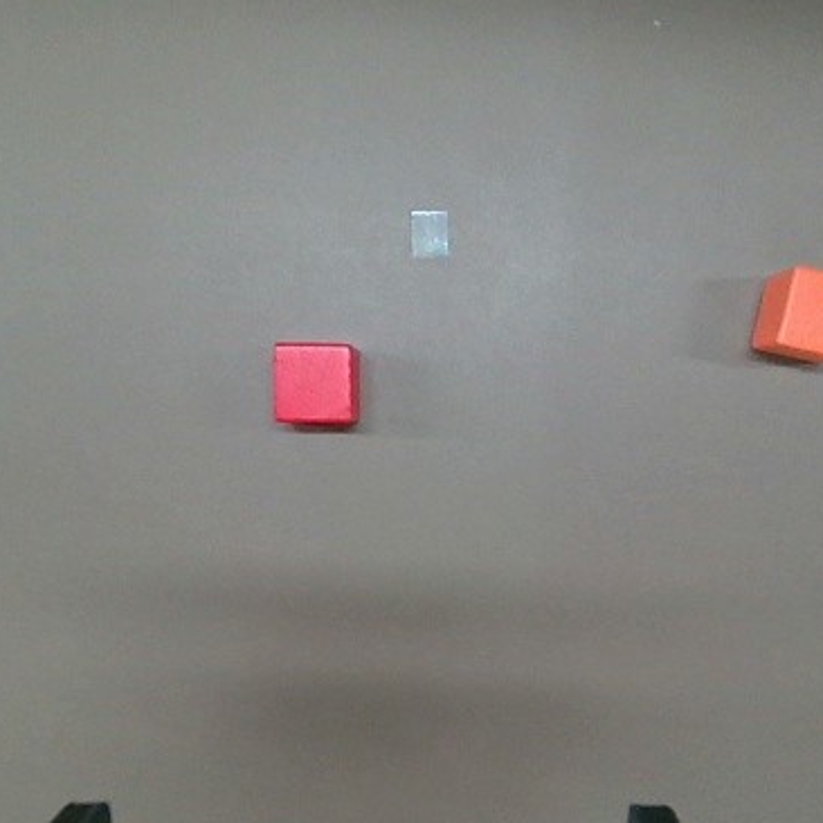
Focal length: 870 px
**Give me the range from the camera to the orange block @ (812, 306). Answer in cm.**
Around 52.3 cm.

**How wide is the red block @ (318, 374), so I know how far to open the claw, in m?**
Around 0.053 m.

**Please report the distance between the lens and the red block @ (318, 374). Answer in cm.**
Around 53.4 cm.

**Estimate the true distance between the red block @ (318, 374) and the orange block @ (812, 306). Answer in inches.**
Around 11.9 in.

